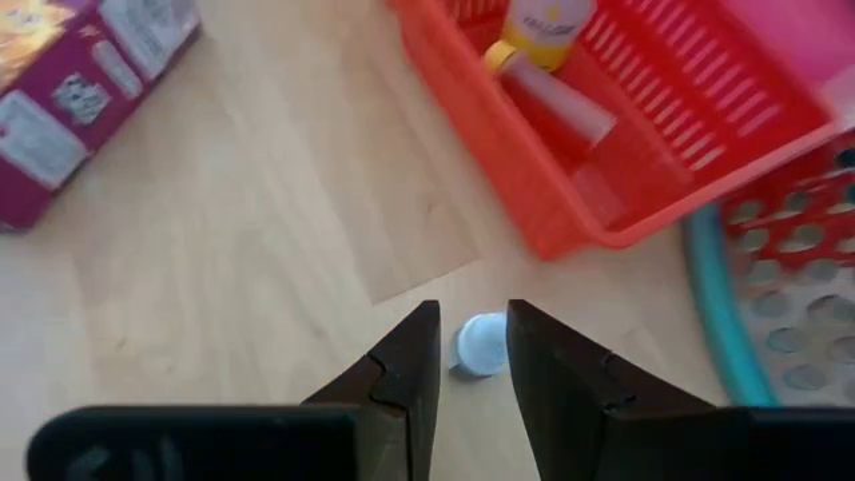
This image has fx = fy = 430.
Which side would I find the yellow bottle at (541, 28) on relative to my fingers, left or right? right
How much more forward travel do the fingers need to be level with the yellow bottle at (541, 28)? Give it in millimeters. 108 millimeters
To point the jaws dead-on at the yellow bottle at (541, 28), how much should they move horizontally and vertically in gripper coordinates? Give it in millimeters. right 37 millimeters; up 77 millimeters
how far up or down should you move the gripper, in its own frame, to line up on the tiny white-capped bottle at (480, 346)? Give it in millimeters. down 24 millimeters
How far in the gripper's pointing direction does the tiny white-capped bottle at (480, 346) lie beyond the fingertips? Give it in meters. 0.022 meters
